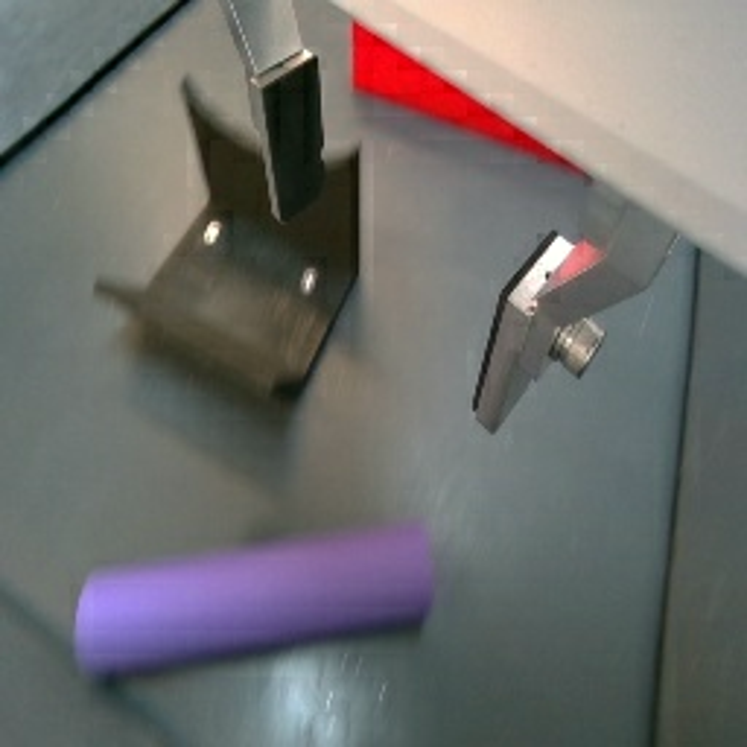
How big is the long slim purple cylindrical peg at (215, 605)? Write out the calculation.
Actual size: about 15.0 cm
Opposite edges: (75, 627), (433, 571)
Size in the image = sqrt((433 - 75)^2 + (627 - 571)^2) = 362 px
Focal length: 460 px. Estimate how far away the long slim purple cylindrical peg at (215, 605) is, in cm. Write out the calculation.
Distance from the camera = focal length * actual size / size in the image = 460 * 15.0 / 362 = 19.1 cm
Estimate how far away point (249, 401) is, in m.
0.269
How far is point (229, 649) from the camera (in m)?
0.195
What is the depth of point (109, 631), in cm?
18.7
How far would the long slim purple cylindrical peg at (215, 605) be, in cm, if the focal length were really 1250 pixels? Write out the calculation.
Distance from the camera = focal length * actual size / size in the image = 1250 * 15.0 / 362 = 51.8 cm
